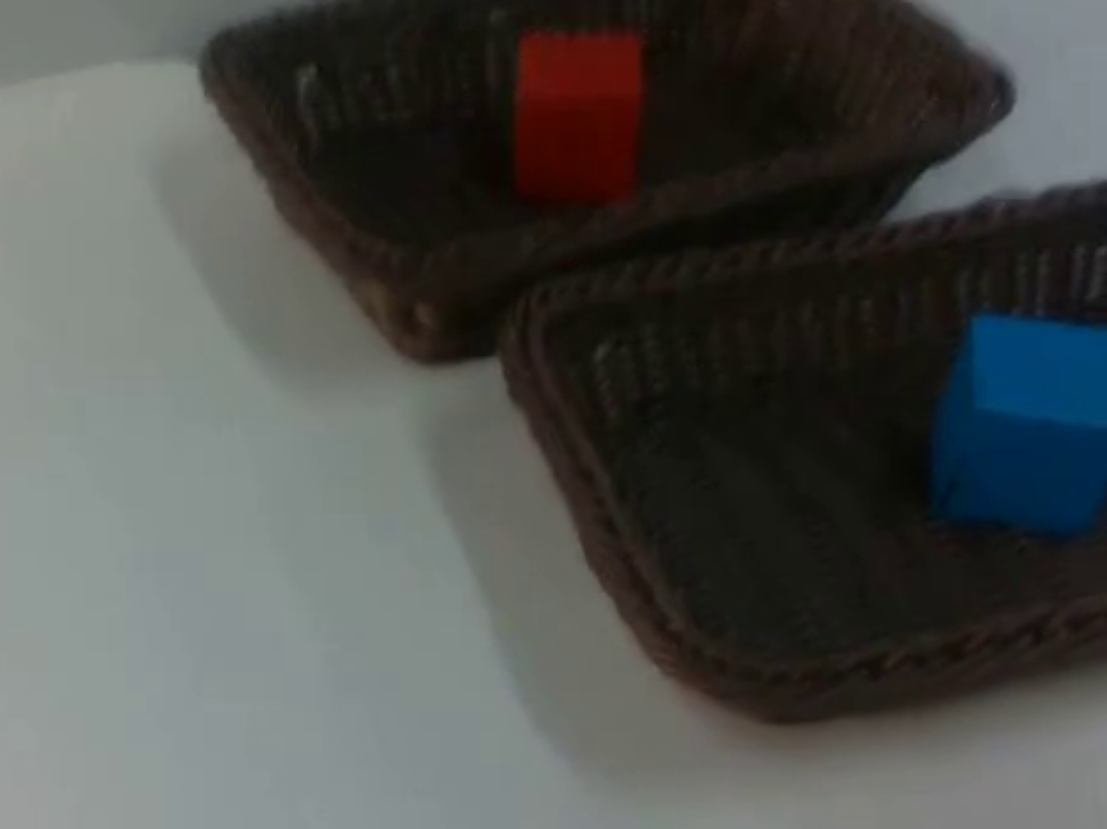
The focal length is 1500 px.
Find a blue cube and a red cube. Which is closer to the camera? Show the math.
Blue cube: at (1024, 407), depth ≈ 47.8 cm
Red cube: at (581, 79), depth ≈ 60.1 cm
Comparison: 47.8 < 60.1
Closer: blue cube
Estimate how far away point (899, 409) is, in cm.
55.3
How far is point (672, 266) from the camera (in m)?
0.535
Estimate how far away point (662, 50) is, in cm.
70.1
